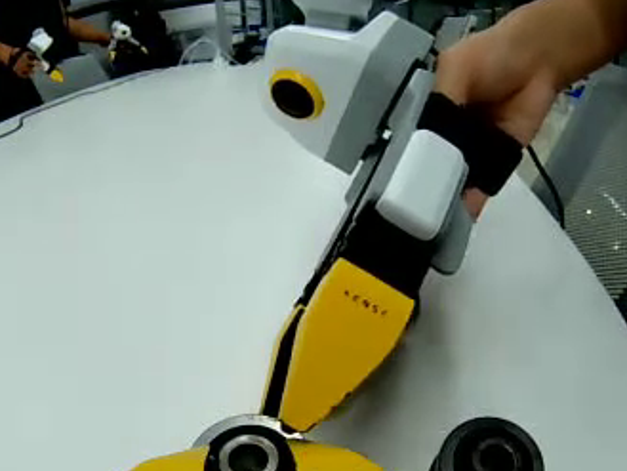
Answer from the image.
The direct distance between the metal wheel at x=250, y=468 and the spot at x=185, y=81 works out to 1124 mm.
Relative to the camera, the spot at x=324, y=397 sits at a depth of 111 mm.
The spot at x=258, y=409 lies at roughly 153 mm from the camera.
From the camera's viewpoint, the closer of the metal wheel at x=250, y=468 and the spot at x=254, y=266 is the metal wheel at x=250, y=468.
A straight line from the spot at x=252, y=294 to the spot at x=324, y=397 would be 115 mm long.
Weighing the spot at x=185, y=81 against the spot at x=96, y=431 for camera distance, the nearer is the spot at x=96, y=431.
